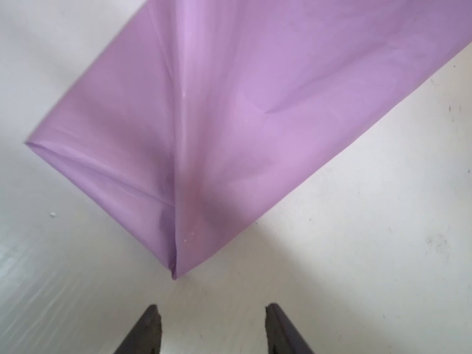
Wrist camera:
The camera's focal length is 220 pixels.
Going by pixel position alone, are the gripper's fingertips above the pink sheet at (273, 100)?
no
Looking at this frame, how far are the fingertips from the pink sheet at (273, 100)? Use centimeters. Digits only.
14.3
